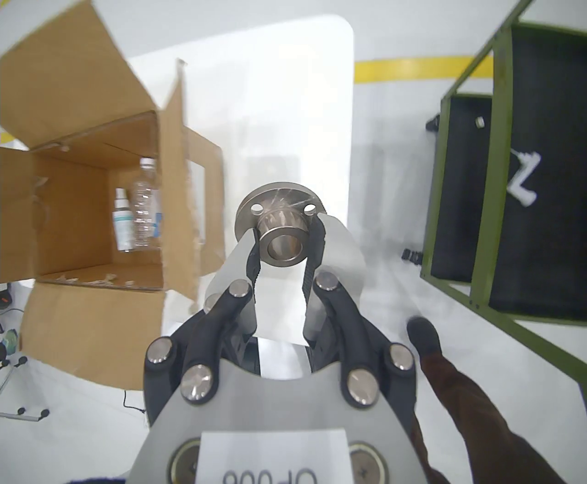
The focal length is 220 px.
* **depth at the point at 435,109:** 86 cm.
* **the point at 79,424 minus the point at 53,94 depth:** 116 cm.
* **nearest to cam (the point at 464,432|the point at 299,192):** The point at 299,192.
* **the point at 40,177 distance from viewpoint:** 37 cm.
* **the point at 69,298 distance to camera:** 32 cm.
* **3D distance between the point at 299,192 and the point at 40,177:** 52 cm.
